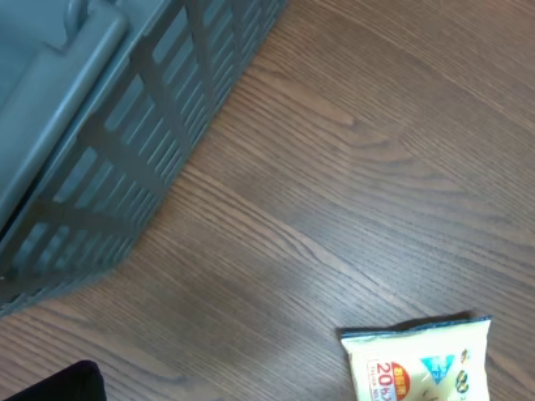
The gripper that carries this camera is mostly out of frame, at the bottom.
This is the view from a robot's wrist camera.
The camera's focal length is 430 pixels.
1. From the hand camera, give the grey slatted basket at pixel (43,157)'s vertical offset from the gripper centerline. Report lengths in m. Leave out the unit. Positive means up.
0.036
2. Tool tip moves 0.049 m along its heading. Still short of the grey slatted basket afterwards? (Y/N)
Y
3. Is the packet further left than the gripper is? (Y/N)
N
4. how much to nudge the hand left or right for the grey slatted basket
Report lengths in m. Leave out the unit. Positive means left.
0.087
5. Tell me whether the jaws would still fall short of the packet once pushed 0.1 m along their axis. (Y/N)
Y
